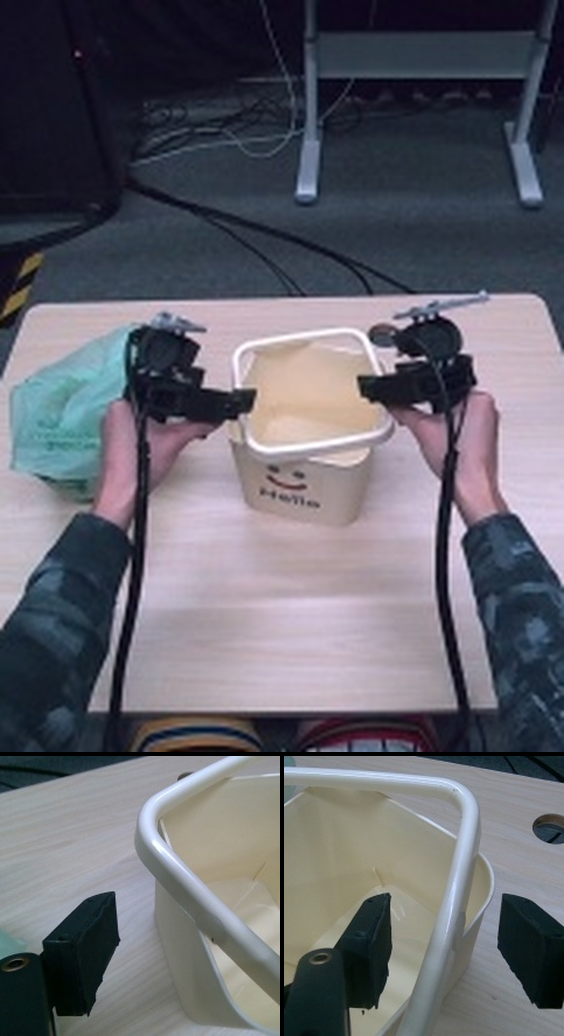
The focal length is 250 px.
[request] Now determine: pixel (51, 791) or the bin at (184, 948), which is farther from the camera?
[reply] pixel (51, 791)
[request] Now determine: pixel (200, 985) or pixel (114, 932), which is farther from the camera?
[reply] pixel (200, 985)
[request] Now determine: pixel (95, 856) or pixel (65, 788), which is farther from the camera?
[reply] pixel (65, 788)
